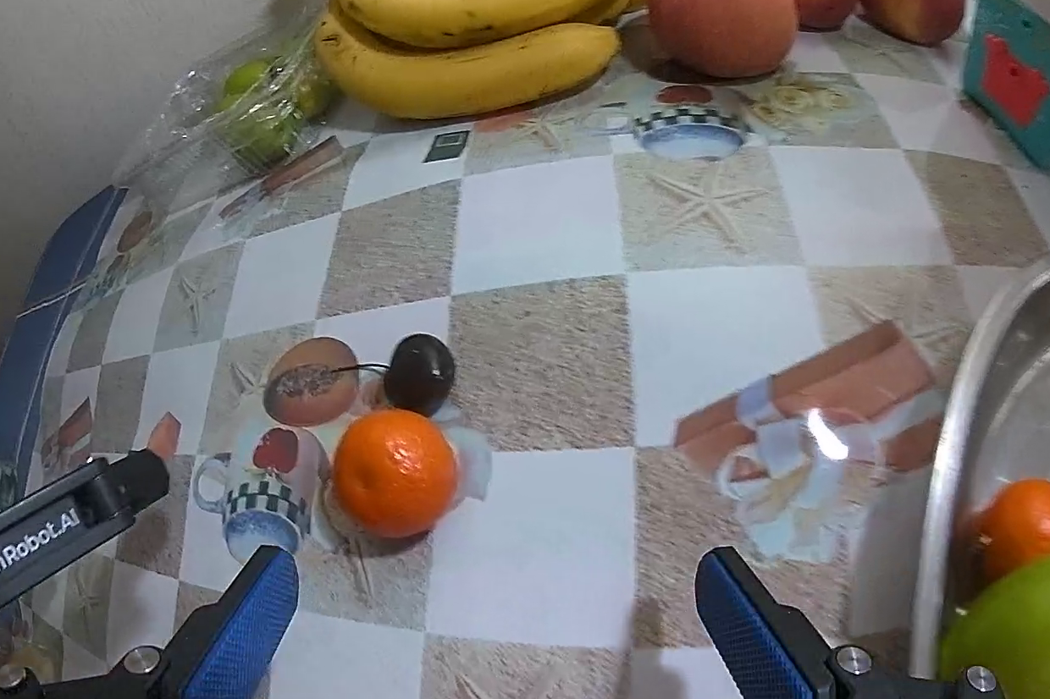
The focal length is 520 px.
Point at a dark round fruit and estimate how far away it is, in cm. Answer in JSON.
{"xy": [417, 382], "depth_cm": 17.2}
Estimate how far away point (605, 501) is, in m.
0.15
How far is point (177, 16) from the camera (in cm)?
27.8
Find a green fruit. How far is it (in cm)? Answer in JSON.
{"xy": [248, 73], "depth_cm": 30.4}
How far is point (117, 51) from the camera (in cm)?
29.4
